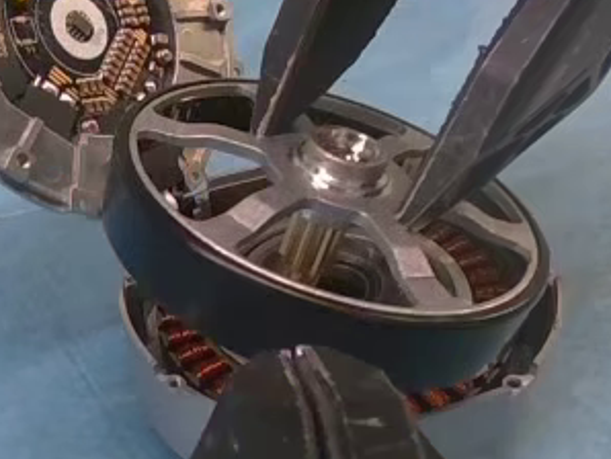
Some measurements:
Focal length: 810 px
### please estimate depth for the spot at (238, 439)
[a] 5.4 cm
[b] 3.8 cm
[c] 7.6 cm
c

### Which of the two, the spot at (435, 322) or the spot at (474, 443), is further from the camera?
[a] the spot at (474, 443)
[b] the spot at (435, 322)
a

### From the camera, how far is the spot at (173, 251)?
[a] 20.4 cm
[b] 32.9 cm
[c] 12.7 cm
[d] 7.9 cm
c

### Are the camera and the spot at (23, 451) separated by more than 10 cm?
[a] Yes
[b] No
a

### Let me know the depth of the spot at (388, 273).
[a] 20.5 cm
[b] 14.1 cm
b

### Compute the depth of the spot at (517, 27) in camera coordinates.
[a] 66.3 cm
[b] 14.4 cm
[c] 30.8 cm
b

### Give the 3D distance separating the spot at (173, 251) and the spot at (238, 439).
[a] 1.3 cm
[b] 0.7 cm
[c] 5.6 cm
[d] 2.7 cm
c

